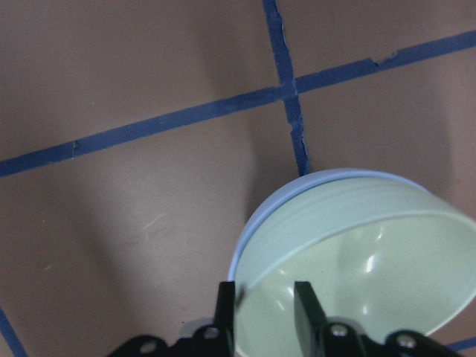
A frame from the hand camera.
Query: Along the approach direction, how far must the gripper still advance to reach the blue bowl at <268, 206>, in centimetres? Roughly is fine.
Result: ~3 cm
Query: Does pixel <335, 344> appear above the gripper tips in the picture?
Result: no
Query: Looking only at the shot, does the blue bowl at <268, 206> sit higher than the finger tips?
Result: yes
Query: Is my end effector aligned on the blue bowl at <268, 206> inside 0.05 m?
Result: yes
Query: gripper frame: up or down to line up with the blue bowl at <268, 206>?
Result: up
